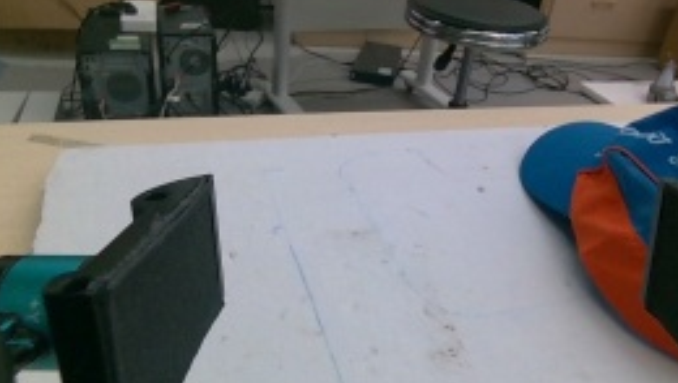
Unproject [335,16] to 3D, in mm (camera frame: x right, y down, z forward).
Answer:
(-10, -580, 1874)

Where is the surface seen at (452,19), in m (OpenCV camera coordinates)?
(0.233, -0.352, 1.136)

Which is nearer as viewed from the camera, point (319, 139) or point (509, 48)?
point (319, 139)

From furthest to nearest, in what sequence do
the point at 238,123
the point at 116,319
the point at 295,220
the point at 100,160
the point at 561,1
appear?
the point at 561,1, the point at 238,123, the point at 100,160, the point at 295,220, the point at 116,319

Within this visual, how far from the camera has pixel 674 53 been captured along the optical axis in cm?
279.7

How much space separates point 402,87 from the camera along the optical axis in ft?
7.581

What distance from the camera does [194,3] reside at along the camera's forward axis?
8.797ft

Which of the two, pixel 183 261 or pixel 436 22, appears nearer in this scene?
pixel 183 261

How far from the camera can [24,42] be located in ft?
7.528

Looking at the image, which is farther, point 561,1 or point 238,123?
point 561,1

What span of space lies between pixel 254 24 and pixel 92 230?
8.449 feet

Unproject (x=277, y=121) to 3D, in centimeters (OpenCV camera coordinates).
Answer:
(-5.2, -6.1, 49.6)

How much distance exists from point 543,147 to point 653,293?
343 mm

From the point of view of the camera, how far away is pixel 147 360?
7.6cm

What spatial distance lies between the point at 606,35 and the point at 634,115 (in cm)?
272.4

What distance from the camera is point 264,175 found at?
1.267 feet

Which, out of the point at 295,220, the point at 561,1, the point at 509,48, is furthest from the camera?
the point at 561,1

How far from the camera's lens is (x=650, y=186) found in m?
0.295

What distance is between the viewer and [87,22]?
4.968 feet

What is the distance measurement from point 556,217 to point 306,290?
18.2 cm

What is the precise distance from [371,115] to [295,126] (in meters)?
0.080

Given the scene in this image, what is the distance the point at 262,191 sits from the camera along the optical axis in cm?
36.9

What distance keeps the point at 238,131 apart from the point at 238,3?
2.407 meters
